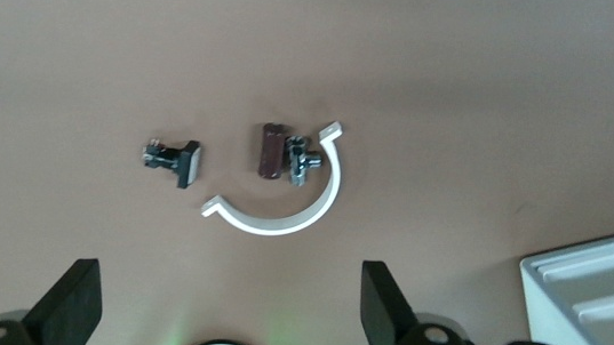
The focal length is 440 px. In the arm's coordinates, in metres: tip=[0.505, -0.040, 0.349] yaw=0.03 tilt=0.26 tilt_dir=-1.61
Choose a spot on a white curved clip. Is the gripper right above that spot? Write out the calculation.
White curved clip: pixel (258, 226)
Where the gripper would land: (254, 66)
Error right in the image ~ 0.002 m
Error up in the image ~ -0.206 m
Image right, in the arm's axes = (cos(yaw), sin(yaw)) = (cos(0.03), sin(0.03)) = (1.000, 0.030)
Image up, in the arm's axes = (-sin(yaw), cos(yaw)) = (-0.030, 1.000)
Move = error right * image right + error up * image up = 0.002 * (1.000, 0.030) + (-0.206) * (-0.030, 1.000) = (0.008, -0.206) m
Goal = tip + move = (0.505, -0.040) + (0.008, -0.206) = (0.513, -0.246) m
Distance to move = sqrt(0.008**2 + (-0.206)**2) = 0.206 m
Lined up (within 0.02 m)? 0.206 >= 0.02, so no
